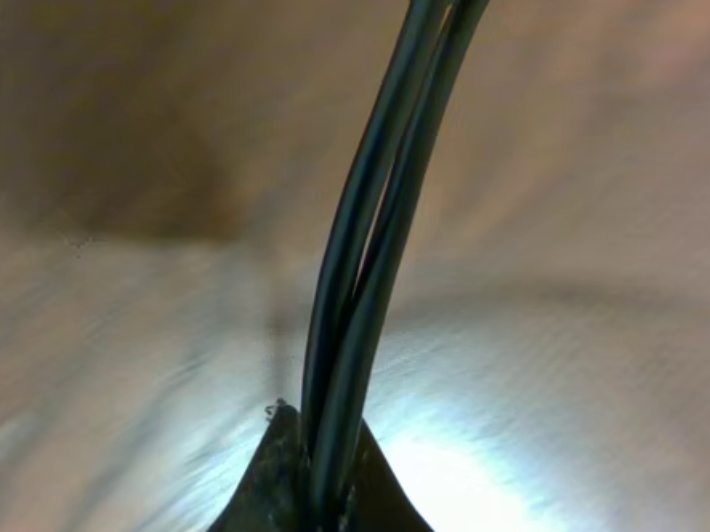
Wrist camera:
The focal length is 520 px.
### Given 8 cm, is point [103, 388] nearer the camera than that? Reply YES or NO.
NO

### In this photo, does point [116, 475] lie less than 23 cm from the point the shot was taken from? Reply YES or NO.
YES

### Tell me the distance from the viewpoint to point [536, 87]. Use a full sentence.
The camera is separated from point [536, 87] by 14.4 cm.

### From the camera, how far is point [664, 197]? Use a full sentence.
Measured from the camera, point [664, 197] is 15.9 cm away.

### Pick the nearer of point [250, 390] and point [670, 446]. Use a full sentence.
Checking point [250, 390] against point [670, 446], the one with less depth is point [250, 390].

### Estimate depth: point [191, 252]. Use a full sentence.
The distance from the camera to point [191, 252] comes out to 13.3 cm.

